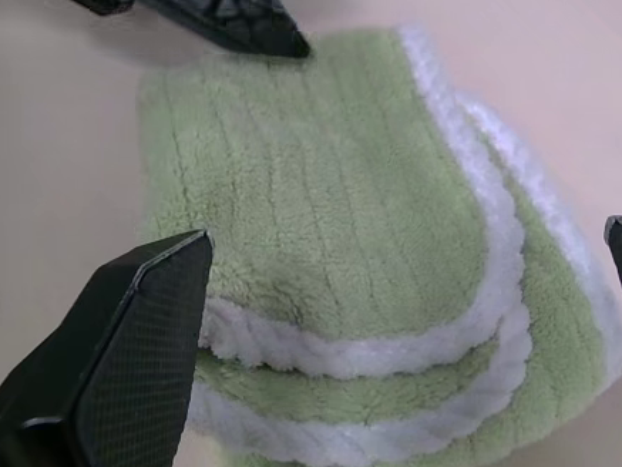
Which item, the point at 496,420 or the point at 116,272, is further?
the point at 496,420

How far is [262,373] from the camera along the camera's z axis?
0.135 m

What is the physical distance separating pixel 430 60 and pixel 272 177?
8.5cm

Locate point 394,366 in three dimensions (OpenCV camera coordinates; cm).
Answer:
(2.0, 3.2, 13.5)

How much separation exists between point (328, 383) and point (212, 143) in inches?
3.11

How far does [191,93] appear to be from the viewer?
19.2 centimetres

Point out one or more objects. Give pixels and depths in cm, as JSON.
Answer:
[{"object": "towel", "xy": [333, 241], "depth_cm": 15.2}]

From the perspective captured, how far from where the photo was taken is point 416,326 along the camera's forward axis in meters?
0.139

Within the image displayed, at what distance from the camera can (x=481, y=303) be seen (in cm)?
14.1

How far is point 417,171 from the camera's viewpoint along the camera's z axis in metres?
0.171

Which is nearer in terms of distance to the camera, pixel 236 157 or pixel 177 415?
pixel 177 415

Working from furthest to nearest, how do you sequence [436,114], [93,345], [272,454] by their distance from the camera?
1. [436,114]
2. [272,454]
3. [93,345]

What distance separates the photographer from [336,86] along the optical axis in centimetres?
20.1

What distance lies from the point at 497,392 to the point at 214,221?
84 mm

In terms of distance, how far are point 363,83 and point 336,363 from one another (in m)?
0.109

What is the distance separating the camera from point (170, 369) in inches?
3.21

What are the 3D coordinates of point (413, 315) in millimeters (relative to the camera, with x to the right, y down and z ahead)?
(26, 20, 140)

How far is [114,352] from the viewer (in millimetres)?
66
